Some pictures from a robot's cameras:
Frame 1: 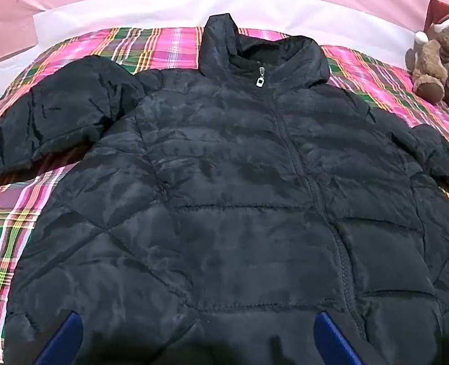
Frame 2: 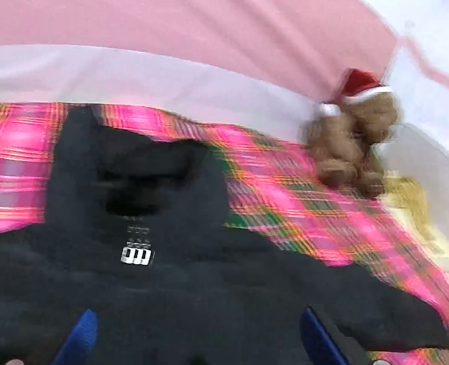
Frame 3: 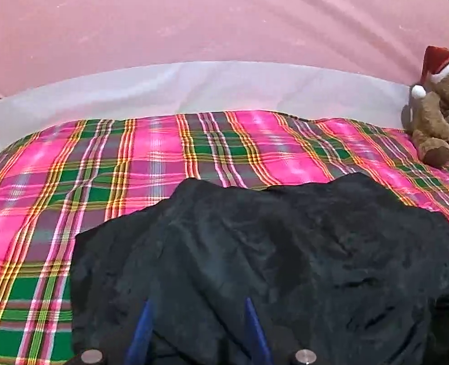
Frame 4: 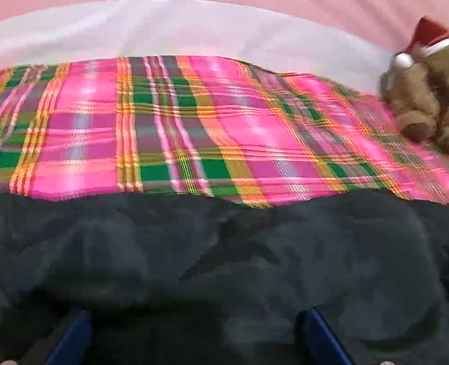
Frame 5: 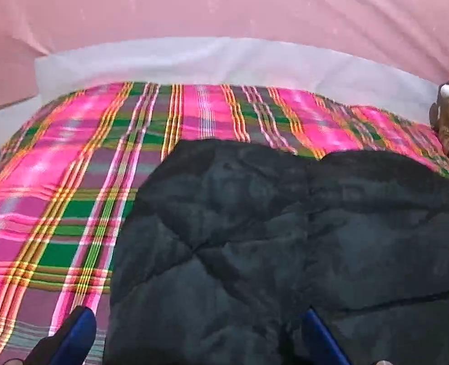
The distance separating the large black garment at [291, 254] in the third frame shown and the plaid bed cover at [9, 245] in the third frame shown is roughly 36.5 cm.
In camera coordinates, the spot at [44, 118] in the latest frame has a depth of 52.8 cm.
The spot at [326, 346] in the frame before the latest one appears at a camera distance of 8.6 cm.
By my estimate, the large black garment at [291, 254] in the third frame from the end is 18.7 cm from the camera.
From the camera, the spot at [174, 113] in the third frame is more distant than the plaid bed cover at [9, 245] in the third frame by 47.2 cm.
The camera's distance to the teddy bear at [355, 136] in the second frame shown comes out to 87.3 cm.
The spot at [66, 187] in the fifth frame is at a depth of 33.0 cm.
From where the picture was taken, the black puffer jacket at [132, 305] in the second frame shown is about 22.7 cm away.
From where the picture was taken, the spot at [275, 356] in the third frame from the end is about 7.5 cm away.
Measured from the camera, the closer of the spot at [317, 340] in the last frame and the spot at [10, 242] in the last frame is the spot at [317, 340] in the last frame.
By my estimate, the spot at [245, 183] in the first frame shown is 24.9 cm from the camera.
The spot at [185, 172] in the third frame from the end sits 50.9 cm from the camera.
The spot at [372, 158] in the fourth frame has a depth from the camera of 49.8 cm.
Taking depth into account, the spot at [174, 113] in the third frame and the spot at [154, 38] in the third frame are 22.4 cm apart.
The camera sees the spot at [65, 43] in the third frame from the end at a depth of 60.5 cm.
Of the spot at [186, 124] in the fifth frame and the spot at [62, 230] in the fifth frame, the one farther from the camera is the spot at [186, 124] in the fifth frame.
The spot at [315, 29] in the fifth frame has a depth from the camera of 72.3 cm.
